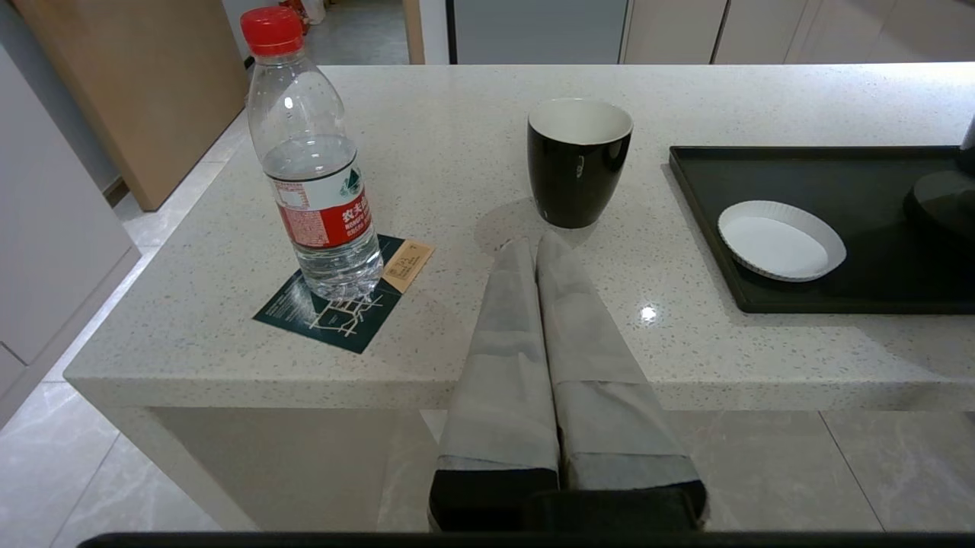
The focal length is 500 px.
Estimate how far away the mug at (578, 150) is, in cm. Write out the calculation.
Physical size ≈ 12.0 cm
Endpoints: (576, 227), (581, 99)
Apparent size = √((581 − 576)² + (227 − 99)²) = 128 px
Depth = focal length × physical size / apparent size = 500 × 12.0 / 128 = 46.9 cm
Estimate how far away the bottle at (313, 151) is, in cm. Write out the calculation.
Physical size ≈ 5.8 cm
Endpoints: (262, 167), (350, 140)
Apparent size = √((350 − 262)² + (167 − 140)²) = 92 px
Depth = focal length × physical size / apparent size = 500 × 5.8 / 92 = 31.5 cm
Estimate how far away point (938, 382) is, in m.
0.345
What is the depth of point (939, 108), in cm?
64.1
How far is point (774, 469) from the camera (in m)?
1.141
